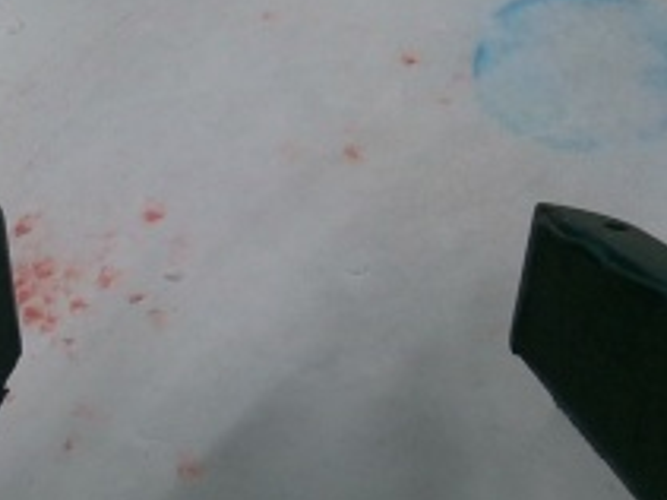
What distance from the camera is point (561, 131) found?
0.149 m

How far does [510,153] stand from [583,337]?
0.065 metres

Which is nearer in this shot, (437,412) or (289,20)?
(437,412)

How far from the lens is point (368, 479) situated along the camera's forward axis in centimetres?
11.5

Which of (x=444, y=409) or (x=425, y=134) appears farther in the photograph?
(x=425, y=134)

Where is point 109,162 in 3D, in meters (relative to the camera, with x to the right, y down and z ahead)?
(-0.054, -0.021, 0.161)

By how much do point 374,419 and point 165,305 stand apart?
48mm

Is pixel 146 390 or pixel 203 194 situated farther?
pixel 203 194

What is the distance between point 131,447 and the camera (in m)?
0.121

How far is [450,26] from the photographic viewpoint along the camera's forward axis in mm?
170

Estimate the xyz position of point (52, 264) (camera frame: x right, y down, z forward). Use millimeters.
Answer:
(-63, 3, 146)

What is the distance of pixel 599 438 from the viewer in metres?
0.089

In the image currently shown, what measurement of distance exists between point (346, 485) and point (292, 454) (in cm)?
1.1

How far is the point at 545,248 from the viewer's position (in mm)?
95

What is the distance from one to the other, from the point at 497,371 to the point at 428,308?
1.7cm

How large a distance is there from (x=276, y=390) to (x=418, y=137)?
2.51 inches

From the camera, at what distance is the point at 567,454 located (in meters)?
0.114

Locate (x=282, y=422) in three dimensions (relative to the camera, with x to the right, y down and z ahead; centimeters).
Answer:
(-0.9, 3.1, 12.1)

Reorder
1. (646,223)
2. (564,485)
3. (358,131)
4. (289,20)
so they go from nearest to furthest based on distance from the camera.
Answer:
1. (564,485)
2. (646,223)
3. (358,131)
4. (289,20)

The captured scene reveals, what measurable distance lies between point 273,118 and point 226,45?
0.100ft

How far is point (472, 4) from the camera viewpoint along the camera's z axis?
173mm

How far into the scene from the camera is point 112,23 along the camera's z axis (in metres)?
0.189

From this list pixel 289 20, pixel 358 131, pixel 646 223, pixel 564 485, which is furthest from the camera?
pixel 289 20
